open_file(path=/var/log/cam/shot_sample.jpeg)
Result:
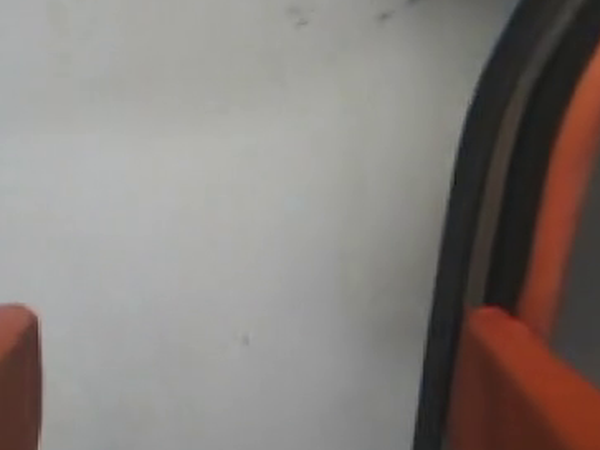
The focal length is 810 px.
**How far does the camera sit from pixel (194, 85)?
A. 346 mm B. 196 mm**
B

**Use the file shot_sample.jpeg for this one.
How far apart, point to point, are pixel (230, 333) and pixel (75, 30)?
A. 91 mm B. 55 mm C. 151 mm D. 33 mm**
A

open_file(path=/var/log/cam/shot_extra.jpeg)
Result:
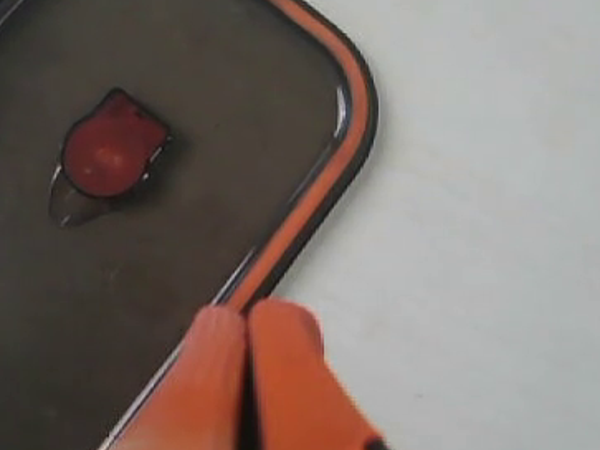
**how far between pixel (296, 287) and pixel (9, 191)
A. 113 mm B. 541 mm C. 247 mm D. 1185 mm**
A

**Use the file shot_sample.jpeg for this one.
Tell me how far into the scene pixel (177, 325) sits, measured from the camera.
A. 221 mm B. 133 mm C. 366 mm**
A

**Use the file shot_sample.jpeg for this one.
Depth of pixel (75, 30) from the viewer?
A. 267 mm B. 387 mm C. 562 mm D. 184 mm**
D

